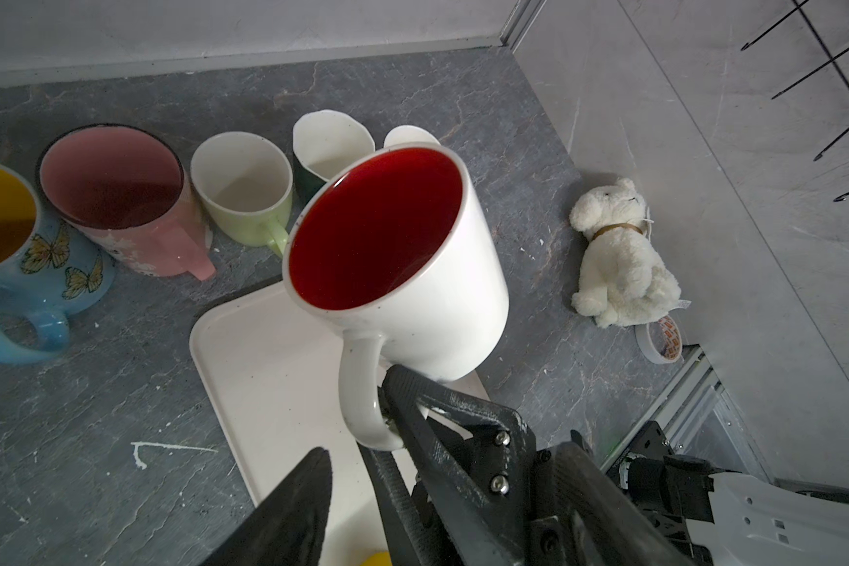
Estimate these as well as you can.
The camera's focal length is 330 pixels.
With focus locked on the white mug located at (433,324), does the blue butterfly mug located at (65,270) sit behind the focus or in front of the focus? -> behind the focus
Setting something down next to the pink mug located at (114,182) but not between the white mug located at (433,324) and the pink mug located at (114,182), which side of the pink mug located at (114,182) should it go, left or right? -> left
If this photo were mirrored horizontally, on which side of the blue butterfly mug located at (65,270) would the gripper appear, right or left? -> left
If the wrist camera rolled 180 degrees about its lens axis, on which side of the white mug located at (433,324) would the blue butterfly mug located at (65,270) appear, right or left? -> right
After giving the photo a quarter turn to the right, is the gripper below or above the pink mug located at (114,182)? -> below
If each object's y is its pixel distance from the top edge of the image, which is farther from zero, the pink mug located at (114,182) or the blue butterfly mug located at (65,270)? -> the blue butterfly mug
